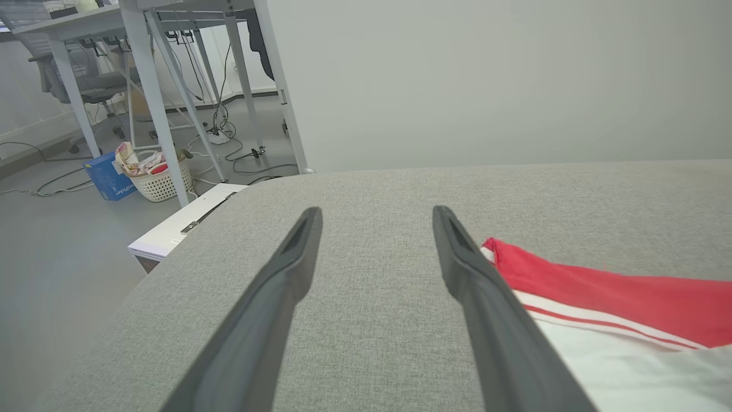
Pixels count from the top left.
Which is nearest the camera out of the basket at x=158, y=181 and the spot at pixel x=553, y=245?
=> The spot at pixel x=553, y=245
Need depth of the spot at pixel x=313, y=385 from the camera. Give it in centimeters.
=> 19.5 centimeters
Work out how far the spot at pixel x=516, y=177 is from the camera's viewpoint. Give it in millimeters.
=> 389 millimeters
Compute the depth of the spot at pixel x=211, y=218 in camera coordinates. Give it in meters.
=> 0.433 meters
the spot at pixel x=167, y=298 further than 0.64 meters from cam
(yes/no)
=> No
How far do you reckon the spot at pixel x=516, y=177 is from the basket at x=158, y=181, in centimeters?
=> 145.2 centimeters
